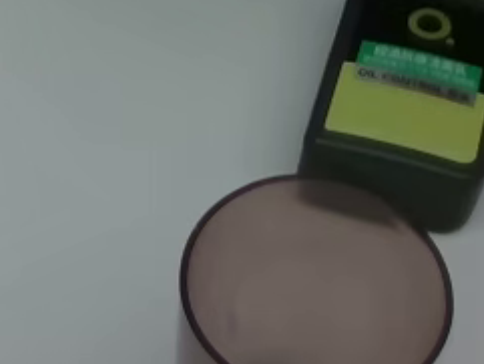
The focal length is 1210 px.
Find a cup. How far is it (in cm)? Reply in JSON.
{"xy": [316, 294], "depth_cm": 36.1}
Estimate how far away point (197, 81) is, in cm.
48.4
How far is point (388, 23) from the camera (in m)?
0.451
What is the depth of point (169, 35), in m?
0.498
